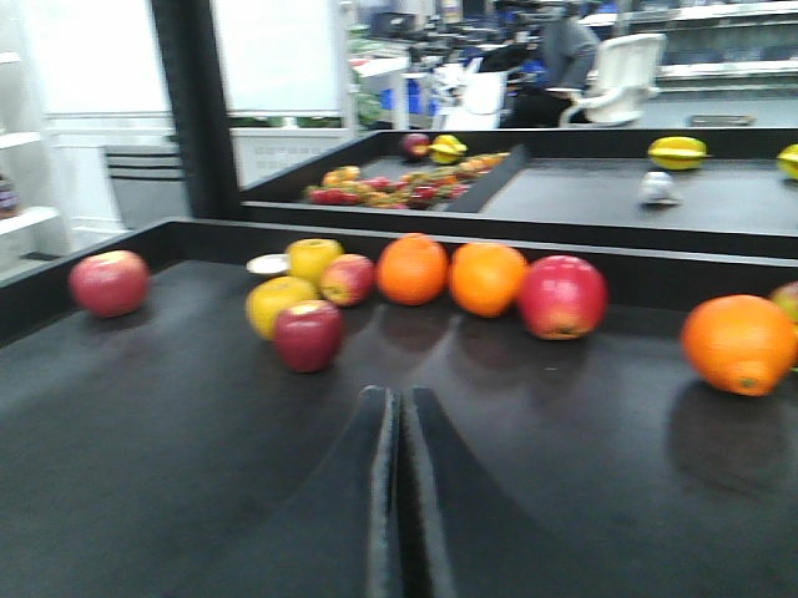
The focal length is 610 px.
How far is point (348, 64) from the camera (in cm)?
166.8
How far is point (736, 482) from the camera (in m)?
0.49
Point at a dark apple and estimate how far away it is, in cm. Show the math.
Pixel: (309, 334)
Edge pixels: (307, 302), (307, 373)
Size in the image = 373 - 302 = 71 px
Physical size ≈ 7.9 cm
Distance = focal length × physical size / size in the image = 610 × 7.9 / 71 = 67.9 cm
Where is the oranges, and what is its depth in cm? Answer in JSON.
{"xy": [413, 268], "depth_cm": 79.6}
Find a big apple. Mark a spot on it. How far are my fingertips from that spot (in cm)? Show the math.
Where the fingertips would meet: pixel (397, 435), depth ≈ 12.0 cm
Big apple: pixel (561, 295), depth ≈ 67.5 cm
Forward = object depth - fingertip depth = 67.5 - 12.0 = 55.5 cm
Right of the fingertips ≈ 18.0 cm
Down from the fingertips ≈ -1.5 cm
Total distance = √(forward² + right² + down²) = √(55.5² + 18.0² + (-1.5)²) = 58.4 cm
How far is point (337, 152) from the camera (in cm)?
152.8
